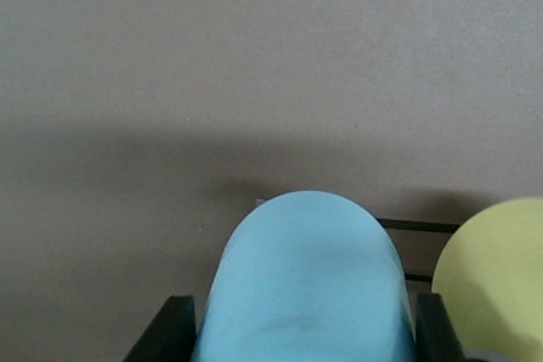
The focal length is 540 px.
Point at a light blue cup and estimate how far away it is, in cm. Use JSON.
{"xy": [304, 329], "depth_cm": 12.3}
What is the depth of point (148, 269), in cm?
28.7
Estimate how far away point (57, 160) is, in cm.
28.4
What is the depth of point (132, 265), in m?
0.287
